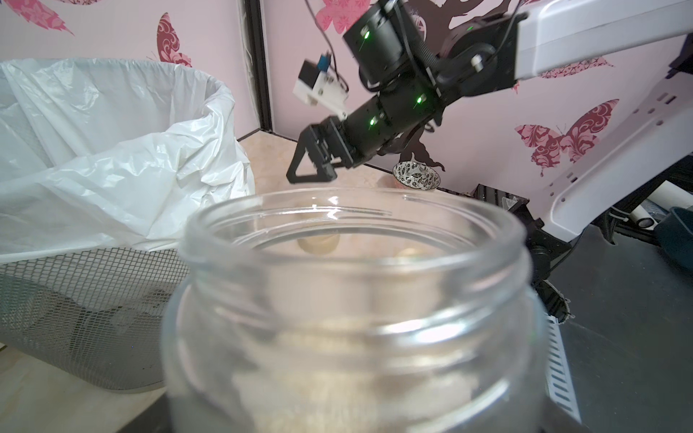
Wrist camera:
Input: Need depth of the surface at <589, 186> from the camera.
A) 23.0 in
B) 11.7 in
Output: B) 11.7 in
Input: How far off is the surface at <290, 66> from whoever took this picture?
A) 58.5 in
B) 117.5 in
C) 29.2 in
Output: C) 29.2 in
Input: Let me know the depth of the surface at <597, 193>.
A) 44.6 in
B) 11.6 in
C) 87.3 in
D) 22.8 in
Output: B) 11.6 in
Input: Can you tell how far the surface at <227, 24> is from the camera?
A) 26.0 in
B) 18.6 in
Output: A) 26.0 in
Input: Can you estimate how far the surface at <227, 24> is from the surface at <189, 194>?
A) 71.6 in
B) 44.6 in
C) 27.7 in
Output: C) 27.7 in
Input: Quick check: how far is the surface at <290, 66> from the surface at <589, 186>?
A) 47.2 in
B) 29.9 in
Output: B) 29.9 in
Input: Guess how far the surface at <558, 17> is from the lens.
A) 8.1 in
B) 3.9 in
Output: A) 8.1 in
